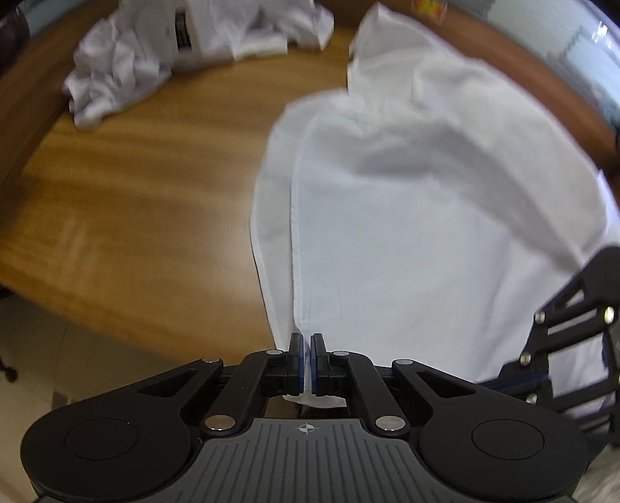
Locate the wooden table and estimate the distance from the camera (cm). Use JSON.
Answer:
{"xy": [147, 185], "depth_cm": 22.4}

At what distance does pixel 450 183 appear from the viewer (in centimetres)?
26.6

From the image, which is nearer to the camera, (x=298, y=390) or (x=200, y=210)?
(x=298, y=390)

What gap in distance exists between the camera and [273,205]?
0.748 ft

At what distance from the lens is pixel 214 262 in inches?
8.30

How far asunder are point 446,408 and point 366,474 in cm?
3.0

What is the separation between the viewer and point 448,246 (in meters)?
0.236

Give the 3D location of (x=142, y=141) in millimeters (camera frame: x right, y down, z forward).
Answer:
(-170, -129, 240)

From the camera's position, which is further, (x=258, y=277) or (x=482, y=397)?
(x=258, y=277)

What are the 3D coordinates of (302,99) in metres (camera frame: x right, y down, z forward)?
(-0.008, -0.192, 0.291)

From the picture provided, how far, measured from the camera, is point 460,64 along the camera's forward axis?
27.4 cm

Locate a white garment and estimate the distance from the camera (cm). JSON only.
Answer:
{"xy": [419, 216], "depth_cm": 23.9}

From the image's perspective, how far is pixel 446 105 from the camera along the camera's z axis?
0.922 ft

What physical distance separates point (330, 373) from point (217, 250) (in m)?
0.149

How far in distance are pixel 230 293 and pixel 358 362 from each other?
133 mm

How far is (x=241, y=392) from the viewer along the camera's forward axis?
0.072m

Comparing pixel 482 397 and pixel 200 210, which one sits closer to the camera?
pixel 482 397

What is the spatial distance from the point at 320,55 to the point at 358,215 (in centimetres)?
29.0

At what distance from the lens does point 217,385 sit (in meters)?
0.085
